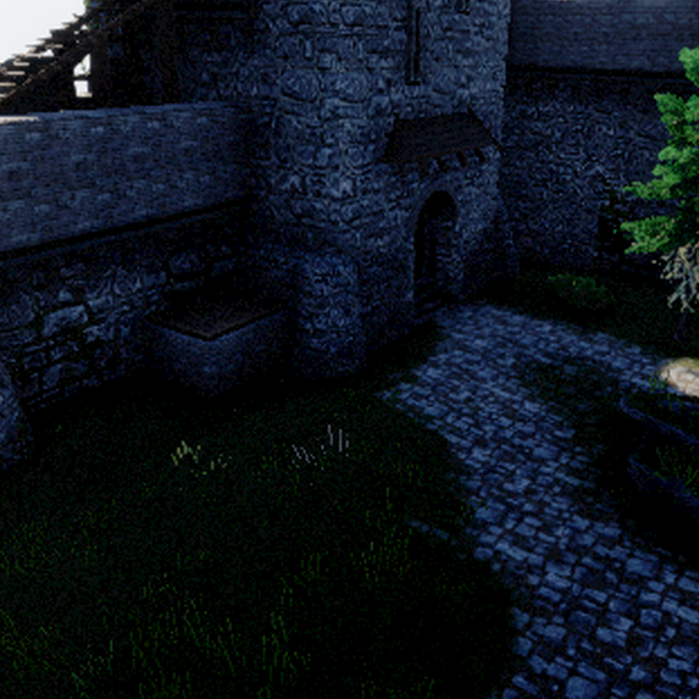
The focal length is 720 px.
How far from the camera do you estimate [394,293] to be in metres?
21.4

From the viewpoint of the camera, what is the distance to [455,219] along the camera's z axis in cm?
2384

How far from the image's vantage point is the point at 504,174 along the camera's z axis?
30.3 m

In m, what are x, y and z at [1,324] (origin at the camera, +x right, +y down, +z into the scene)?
(-7.38, -0.64, 15.99)

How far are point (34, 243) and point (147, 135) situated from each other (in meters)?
3.66

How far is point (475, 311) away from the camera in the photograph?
23912mm

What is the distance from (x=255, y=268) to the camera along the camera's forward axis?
20418 millimetres

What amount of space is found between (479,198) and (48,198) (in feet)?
48.4

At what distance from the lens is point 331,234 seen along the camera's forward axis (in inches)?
751

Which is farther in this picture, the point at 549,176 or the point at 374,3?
the point at 549,176

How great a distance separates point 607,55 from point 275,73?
47.2ft

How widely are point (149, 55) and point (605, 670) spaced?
1942 cm

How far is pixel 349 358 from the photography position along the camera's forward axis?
19.2 metres

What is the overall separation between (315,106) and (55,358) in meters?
8.71

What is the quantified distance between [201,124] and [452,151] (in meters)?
7.59

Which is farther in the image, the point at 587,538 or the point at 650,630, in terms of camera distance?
the point at 587,538

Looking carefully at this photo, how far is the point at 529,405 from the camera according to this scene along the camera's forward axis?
17.6 metres

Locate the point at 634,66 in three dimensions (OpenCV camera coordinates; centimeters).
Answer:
(1072, -1065, 2521)

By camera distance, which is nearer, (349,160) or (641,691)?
(641,691)

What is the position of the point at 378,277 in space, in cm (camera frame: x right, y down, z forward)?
(91, -217, 2056)

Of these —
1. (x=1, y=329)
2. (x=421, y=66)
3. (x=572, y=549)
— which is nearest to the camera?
(x=572, y=549)

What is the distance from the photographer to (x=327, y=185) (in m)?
18.6

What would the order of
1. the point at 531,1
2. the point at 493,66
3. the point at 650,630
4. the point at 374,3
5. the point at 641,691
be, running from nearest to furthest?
the point at 641,691 → the point at 650,630 → the point at 374,3 → the point at 493,66 → the point at 531,1
